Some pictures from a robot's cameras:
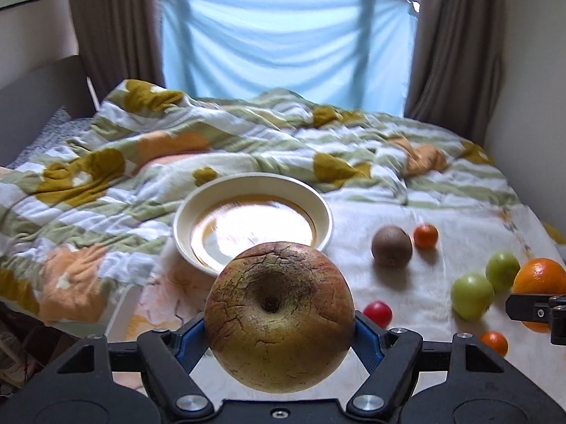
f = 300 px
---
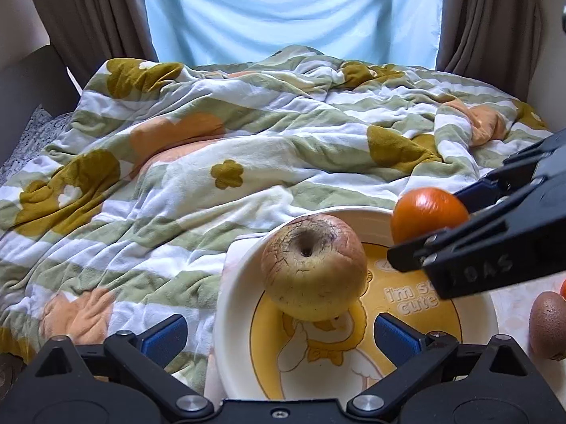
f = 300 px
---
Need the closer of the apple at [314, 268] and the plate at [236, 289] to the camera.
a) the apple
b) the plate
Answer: a
